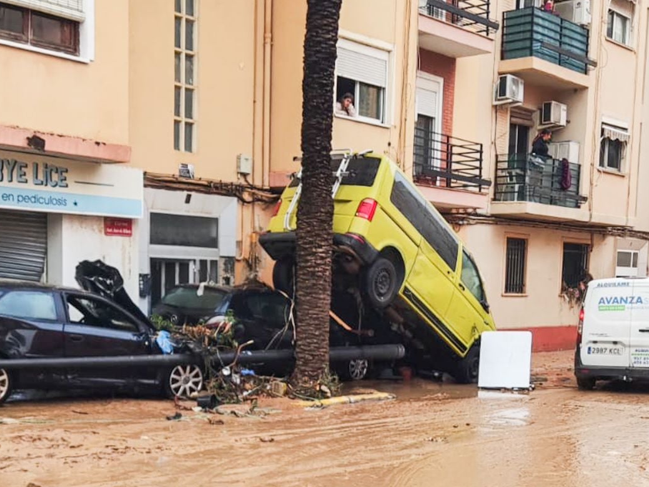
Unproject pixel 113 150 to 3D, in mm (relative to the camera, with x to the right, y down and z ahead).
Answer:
(-3266, -1440, 12279)

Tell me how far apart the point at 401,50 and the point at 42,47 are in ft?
28.2

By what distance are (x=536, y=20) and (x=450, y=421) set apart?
45.9ft

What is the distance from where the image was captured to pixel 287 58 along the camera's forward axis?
16.3 metres

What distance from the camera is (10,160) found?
11.3 meters

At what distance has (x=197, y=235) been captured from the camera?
49.7 ft

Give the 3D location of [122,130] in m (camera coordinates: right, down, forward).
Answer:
(-3.20, -1.80, 12.58)

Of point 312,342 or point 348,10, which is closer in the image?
point 312,342

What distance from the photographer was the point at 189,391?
11.0m

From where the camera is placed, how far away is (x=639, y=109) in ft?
87.5

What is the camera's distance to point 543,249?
23.1 m

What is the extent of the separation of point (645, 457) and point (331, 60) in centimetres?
658

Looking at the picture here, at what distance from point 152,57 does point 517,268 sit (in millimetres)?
12107

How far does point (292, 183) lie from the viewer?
12.9 metres

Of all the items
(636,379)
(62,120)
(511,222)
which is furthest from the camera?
(511,222)

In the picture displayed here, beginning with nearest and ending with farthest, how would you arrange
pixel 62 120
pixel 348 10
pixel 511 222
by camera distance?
1. pixel 62 120
2. pixel 348 10
3. pixel 511 222

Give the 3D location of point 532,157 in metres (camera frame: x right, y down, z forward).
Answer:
(5.26, -2.17, 21.68)

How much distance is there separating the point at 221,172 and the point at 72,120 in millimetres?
4275

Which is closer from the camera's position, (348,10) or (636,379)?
(636,379)

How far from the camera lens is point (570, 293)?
2421cm

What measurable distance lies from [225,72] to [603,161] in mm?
14000

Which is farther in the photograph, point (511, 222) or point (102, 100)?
point (511, 222)

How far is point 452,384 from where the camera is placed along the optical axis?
48.4ft
